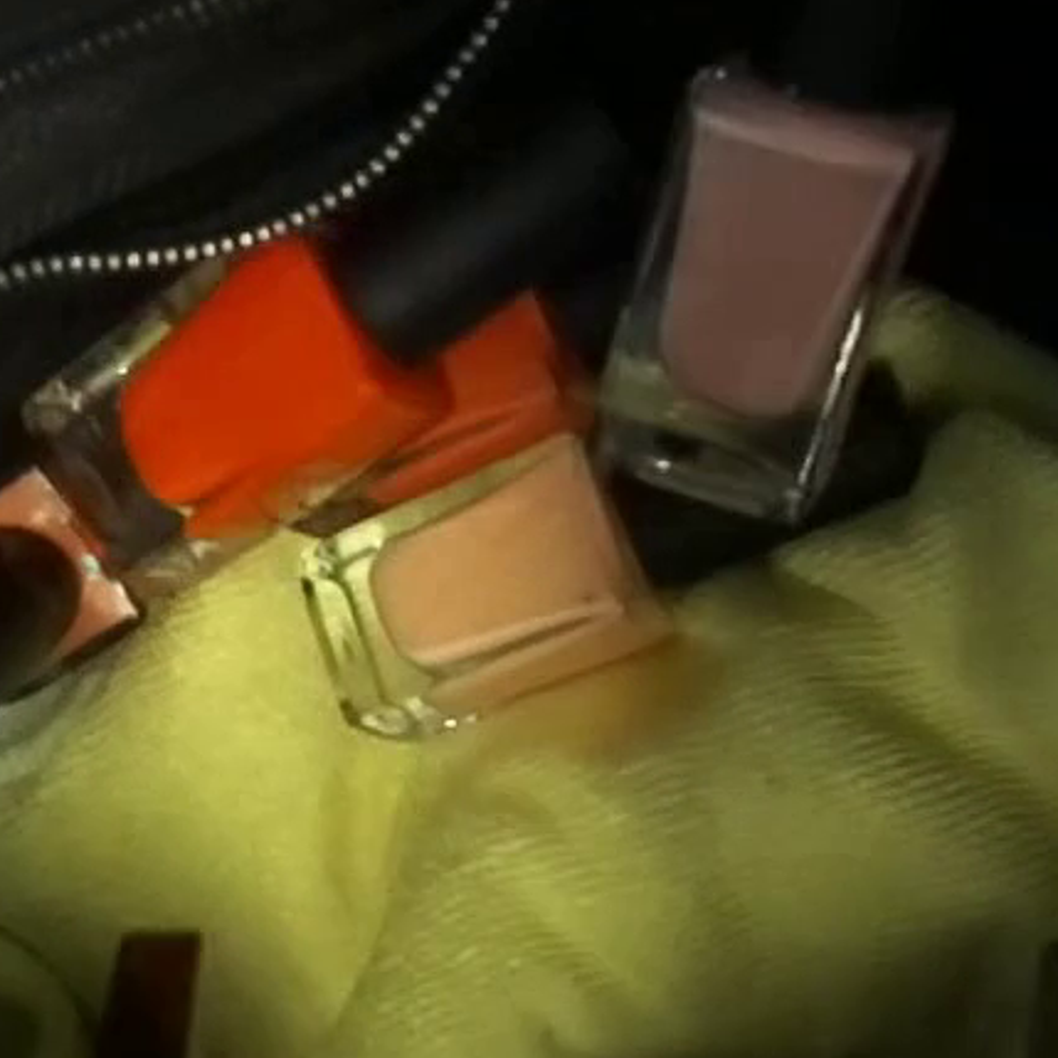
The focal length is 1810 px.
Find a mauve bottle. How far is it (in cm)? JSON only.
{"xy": [768, 289], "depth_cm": 19.4}
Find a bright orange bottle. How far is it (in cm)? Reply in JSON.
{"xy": [267, 385], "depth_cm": 20.9}
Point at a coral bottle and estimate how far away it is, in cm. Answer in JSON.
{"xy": [67, 533], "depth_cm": 22.9}
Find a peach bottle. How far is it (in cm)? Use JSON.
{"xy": [511, 570], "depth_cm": 23.5}
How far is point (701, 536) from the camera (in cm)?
22.8
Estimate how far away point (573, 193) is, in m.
0.198
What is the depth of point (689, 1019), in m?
0.230
